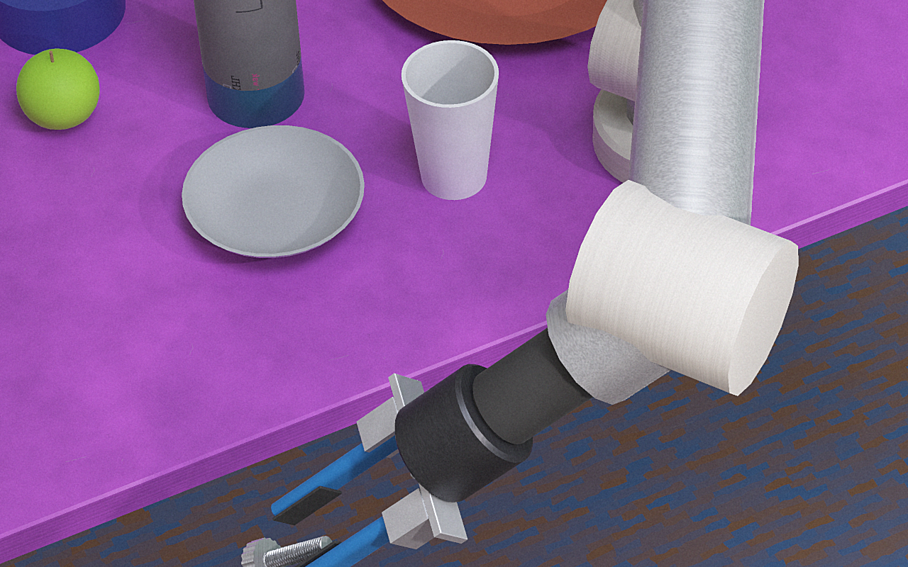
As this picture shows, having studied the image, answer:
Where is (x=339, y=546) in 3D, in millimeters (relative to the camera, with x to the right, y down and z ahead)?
(-68, 156, 1504)

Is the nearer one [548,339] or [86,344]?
[548,339]

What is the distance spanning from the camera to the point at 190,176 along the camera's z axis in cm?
189.0

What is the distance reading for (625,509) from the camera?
273.8 cm

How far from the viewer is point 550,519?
8.962ft

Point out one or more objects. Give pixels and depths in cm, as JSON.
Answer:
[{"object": "cup", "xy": [451, 115], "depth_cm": 182.3}]

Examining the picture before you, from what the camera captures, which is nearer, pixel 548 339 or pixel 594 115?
pixel 548 339

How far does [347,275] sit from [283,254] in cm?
5.2

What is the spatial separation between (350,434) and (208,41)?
3.204ft

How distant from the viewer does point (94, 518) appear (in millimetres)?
1739

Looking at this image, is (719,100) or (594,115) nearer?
(719,100)

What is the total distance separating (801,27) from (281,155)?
0.430 metres

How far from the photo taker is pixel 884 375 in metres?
2.852

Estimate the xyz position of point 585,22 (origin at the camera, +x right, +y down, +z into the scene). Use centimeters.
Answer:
(10.3, -20.5, 200.1)

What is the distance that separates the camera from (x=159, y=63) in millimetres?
2011

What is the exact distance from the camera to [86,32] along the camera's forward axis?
2.012 m

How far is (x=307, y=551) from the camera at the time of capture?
1527mm

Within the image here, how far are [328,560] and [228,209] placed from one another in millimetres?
456
